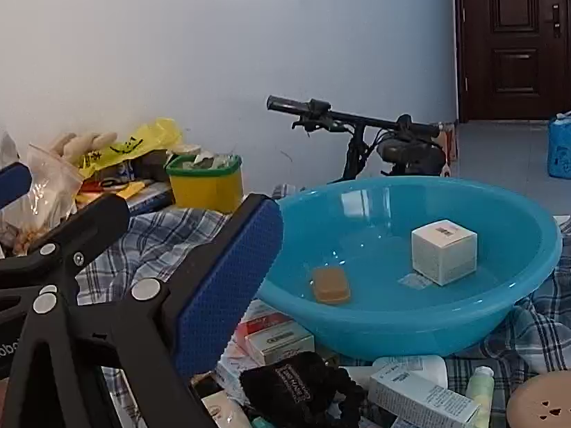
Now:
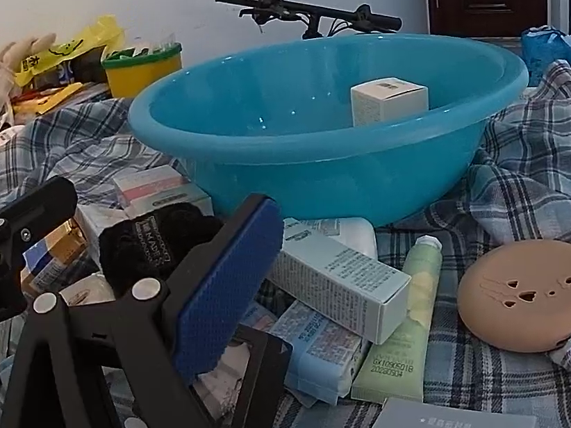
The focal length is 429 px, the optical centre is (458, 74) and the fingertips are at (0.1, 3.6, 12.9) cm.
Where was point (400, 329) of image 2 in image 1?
out of view
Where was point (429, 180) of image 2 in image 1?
[485, 327]
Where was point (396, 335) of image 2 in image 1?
out of view
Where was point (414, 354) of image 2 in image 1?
out of view
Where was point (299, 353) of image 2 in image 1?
out of view
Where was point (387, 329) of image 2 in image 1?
out of view
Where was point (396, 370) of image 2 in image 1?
out of view
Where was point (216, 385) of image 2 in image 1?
out of view
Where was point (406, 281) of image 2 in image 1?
[477, 406]
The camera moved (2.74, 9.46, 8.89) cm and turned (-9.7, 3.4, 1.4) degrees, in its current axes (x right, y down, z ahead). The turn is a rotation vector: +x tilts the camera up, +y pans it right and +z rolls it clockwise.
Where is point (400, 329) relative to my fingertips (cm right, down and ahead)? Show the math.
Same point in image 1: out of view, so can't triangulate
Depth by eye ≈ 18.4 cm
Right of the camera ≈ -2.9 cm
Down from the camera ≈ 12.6 cm
Offset = (right, down, depth) − fingertips = (-2.9, 12.6, 18.4) − (0.1, 3.6, 12.9) = (-3.0, 9.0, 5.5) cm
Between the fingers? no
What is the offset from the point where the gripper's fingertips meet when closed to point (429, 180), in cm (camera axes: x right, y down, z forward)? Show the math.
Same point in image 1: (485, 327)
Lens distortion: too large to triangulate
Depth by eye ≈ 28.0 cm
Right of the camera ≈ -2.0 cm
Down from the camera ≈ 7.1 cm
Offset = (right, down, depth) − fingertips = (-2.0, 7.1, 28.0) − (0.1, 3.6, 12.9) = (-2.1, 3.5, 15.1) cm
Between the fingers? no
